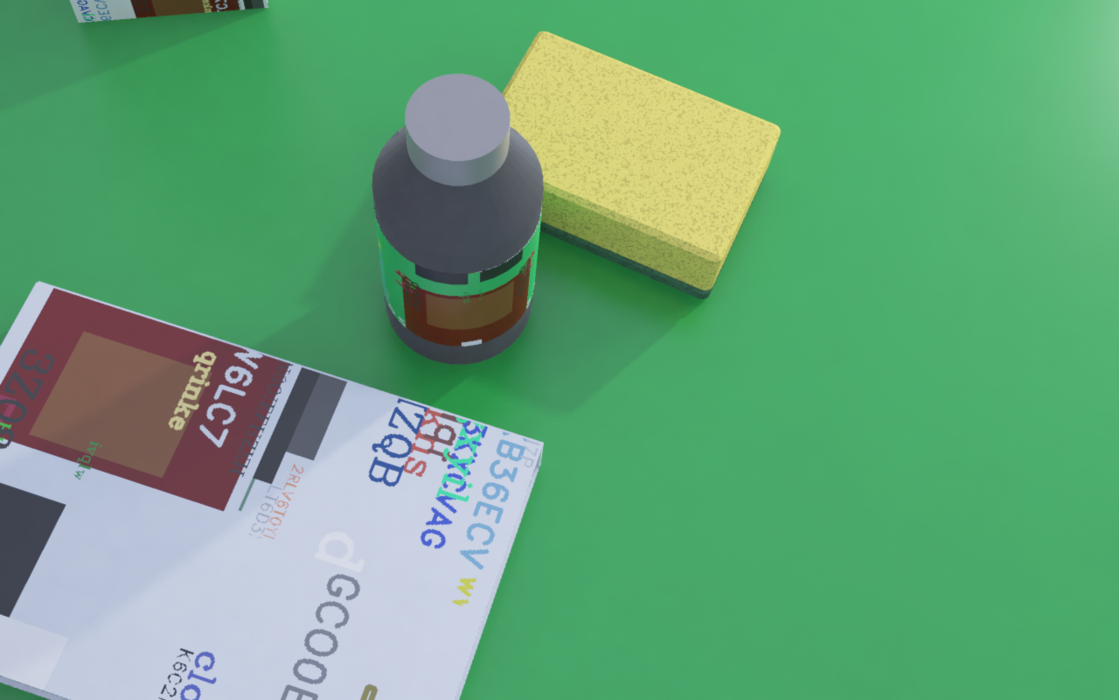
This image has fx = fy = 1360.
1. i need the depth for the bottle near <458, 222>
Measure in centimetres. Digits only.
40.1
2. Compute the norm of the vector from pixel <525, 679> to pixel <421, 627>. Measure in centimetres. Digits only.
4.0
3. Let me know whether the sponge near <637, 162> is farther from the camera than 26 centimeters.
yes
